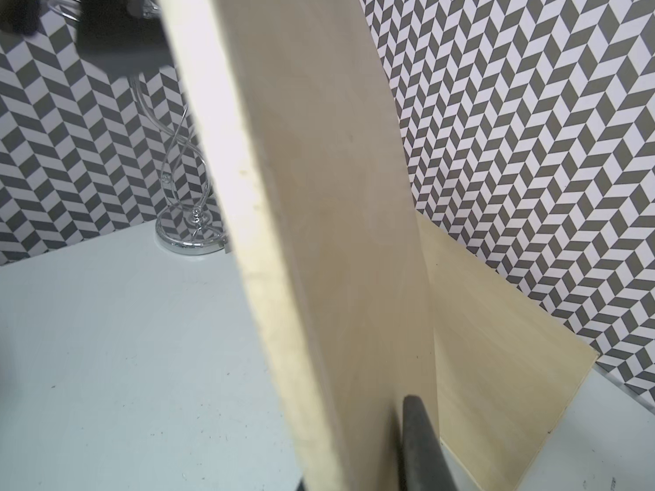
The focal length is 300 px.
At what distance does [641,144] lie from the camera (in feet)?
1.151

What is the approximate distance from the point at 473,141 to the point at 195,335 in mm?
540

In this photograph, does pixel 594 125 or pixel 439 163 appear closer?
pixel 594 125

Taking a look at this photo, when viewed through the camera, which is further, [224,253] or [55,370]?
[224,253]

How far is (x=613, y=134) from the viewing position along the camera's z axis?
36.6cm

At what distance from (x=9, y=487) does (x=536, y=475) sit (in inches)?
23.15

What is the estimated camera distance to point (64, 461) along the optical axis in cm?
32.6

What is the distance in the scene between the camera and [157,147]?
594mm

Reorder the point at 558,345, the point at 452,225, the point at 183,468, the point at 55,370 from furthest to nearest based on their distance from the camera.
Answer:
the point at 452,225
the point at 558,345
the point at 55,370
the point at 183,468

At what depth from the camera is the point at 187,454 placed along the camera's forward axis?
34.4 cm

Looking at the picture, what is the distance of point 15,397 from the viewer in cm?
36.2

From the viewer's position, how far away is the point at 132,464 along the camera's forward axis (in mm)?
332

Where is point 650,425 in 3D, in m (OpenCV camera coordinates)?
(0.508, 0.264, 0.433)

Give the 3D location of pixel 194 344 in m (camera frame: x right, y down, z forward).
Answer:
(-0.190, 0.133, 0.437)

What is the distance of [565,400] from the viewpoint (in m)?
0.418

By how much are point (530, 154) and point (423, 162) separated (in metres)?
0.187

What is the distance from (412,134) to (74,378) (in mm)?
638

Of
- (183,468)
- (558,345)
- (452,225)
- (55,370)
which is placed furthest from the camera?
(452,225)

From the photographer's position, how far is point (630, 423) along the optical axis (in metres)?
0.433

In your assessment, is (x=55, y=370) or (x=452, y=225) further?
(x=452, y=225)

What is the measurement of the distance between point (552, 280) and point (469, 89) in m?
0.331

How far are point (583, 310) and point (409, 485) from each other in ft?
1.860

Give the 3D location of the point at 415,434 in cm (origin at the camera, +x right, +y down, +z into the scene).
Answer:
(2.2, 4.3, 7.1)
